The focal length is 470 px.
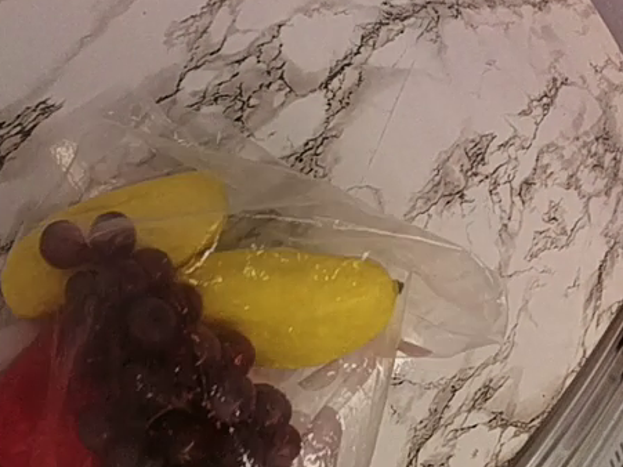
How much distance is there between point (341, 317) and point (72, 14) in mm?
240

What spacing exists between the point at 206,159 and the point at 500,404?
267 millimetres

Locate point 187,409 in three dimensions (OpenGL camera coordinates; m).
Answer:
(-0.047, -0.066, -0.163)

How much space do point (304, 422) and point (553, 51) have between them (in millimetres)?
405

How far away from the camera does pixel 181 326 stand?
0.545 ft

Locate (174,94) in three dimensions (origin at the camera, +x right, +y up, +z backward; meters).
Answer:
(-0.080, 0.082, -0.260)

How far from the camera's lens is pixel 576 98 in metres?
0.398

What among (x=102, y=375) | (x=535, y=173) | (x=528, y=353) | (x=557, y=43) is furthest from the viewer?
(x=557, y=43)

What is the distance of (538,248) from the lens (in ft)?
1.132

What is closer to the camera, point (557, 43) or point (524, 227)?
point (524, 227)

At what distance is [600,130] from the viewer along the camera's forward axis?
1.334 ft

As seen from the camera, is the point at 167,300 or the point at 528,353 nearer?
the point at 167,300

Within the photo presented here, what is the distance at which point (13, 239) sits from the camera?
0.216 metres

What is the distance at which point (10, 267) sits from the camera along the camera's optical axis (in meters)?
0.184

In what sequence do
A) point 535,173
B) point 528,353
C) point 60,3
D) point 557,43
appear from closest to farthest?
point 60,3 < point 528,353 < point 535,173 < point 557,43

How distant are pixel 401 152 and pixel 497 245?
0.335ft

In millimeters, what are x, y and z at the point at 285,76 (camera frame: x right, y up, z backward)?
(-17, 100, -286)

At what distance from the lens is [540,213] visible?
35.1 centimetres

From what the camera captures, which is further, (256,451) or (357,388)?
(357,388)

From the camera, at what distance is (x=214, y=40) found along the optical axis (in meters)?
0.273

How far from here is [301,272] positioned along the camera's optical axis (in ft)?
0.672

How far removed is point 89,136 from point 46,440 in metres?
0.162

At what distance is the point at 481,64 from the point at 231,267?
0.910 ft
